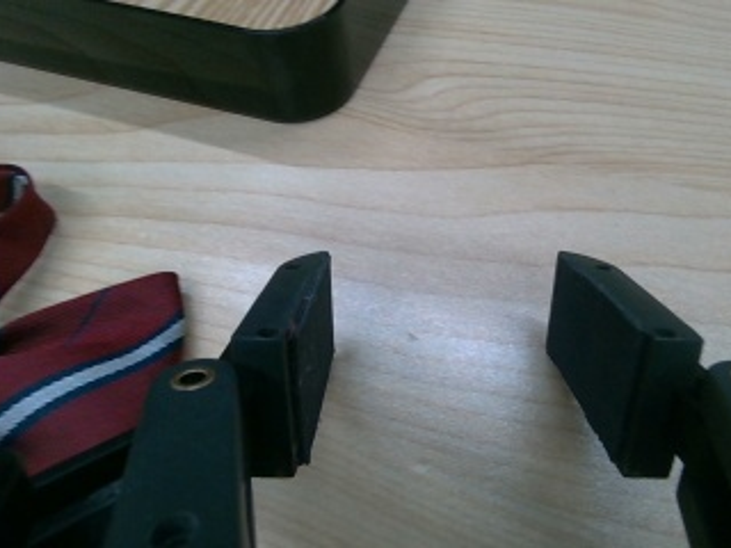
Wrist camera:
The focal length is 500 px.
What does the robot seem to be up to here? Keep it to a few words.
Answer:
Possibly tidying a tabletop
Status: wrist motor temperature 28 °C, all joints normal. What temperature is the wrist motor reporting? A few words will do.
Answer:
28 °C
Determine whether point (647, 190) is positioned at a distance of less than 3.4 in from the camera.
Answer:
No.
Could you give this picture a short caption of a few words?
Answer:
Open gripper above a wooden table
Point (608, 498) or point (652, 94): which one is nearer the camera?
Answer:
point (608, 498)
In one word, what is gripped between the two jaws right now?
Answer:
Nothing
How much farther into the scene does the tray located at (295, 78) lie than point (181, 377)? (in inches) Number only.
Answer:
2.6
